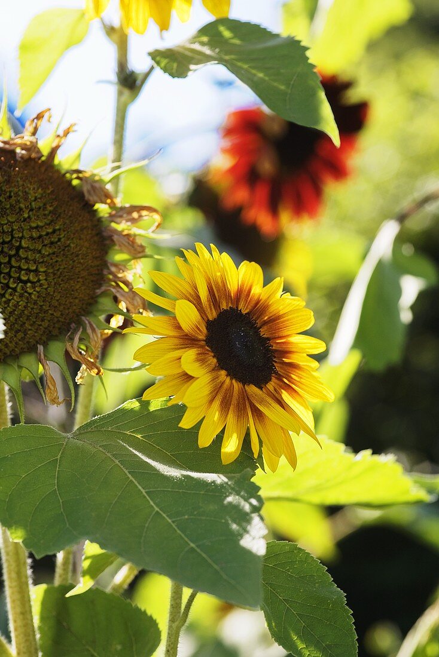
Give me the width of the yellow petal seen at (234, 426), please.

Roughly 1.2 cm

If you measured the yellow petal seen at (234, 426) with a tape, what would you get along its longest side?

Roughly 4.5 cm

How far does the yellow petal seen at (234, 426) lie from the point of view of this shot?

Roughly 65.6 cm

